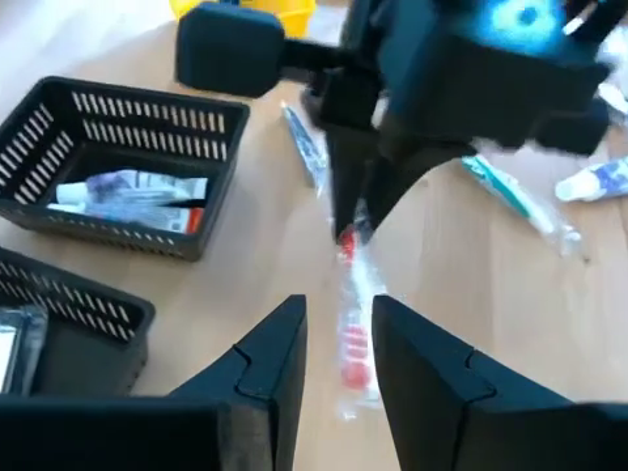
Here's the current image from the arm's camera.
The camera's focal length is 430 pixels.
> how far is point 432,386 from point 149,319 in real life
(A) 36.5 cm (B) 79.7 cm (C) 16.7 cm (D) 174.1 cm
(C)
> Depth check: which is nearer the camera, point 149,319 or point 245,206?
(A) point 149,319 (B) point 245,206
(A)
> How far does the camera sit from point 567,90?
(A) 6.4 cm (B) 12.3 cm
(B)
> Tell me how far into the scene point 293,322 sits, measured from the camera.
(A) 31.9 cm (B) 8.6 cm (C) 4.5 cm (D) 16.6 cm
(B)
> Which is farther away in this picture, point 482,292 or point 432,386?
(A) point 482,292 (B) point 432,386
(A)
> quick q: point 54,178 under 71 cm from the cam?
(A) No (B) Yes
(B)
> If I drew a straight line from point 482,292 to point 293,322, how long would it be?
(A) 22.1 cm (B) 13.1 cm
(A)
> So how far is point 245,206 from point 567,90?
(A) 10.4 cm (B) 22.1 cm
(B)
